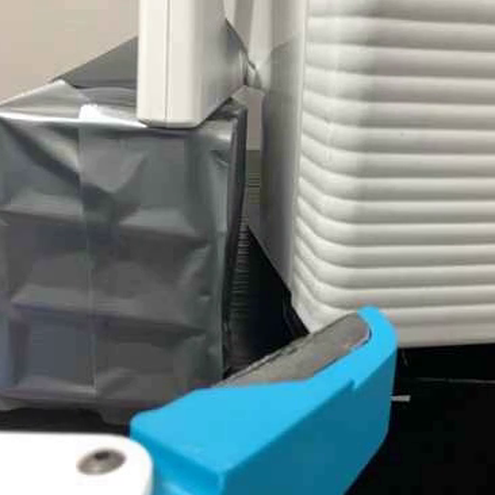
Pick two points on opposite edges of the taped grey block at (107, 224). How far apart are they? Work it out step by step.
Real size ≈ 15.0 cm
Edges: (101, 413), (113, 51)
Size in the image = √((113 − 101)² + (413 − 51)²) = 362 px
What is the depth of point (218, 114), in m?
0.21
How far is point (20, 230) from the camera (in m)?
0.21
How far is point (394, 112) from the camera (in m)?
0.18
